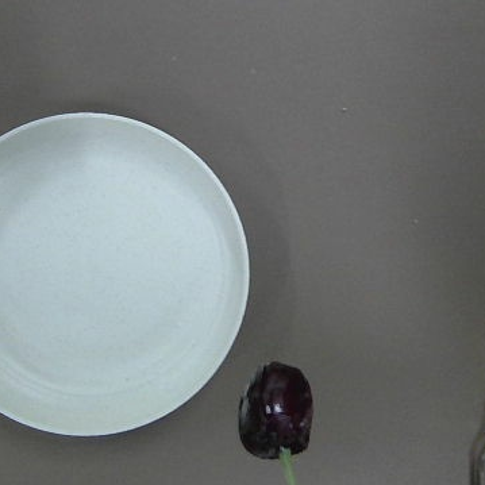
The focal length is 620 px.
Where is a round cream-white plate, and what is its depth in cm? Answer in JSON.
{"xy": [87, 272], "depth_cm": 40.8}
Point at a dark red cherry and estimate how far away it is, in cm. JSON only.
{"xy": [278, 410], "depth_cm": 18.4}
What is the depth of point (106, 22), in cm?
41.3
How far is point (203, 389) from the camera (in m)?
0.422
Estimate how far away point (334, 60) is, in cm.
42.8
